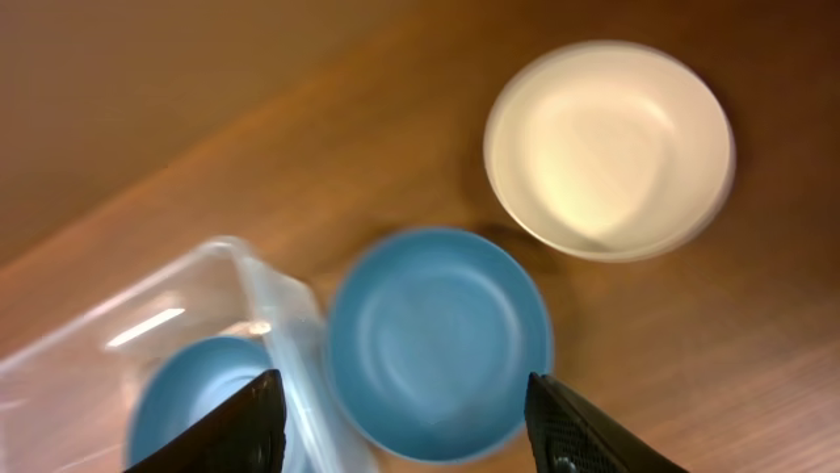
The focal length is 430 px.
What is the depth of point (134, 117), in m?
0.457
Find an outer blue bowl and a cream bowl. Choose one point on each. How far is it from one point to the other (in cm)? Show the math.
Outer blue bowl: at (439, 343), depth ~ 41.2 cm
Cream bowl: at (609, 149), depth ~ 41.4 cm
Offset across the image ~ 25.2 cm
Depth offset = 41.4 - 41.2 = 0.2 cm
Distance = sqrt(offset across the image**2 + depth offset**2) = sqrt(25.2**2 + 0.2**2) = 25.2 cm
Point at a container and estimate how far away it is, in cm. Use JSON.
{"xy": [250, 284], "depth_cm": 31.9}
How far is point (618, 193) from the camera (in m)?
0.405
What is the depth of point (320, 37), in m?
0.478
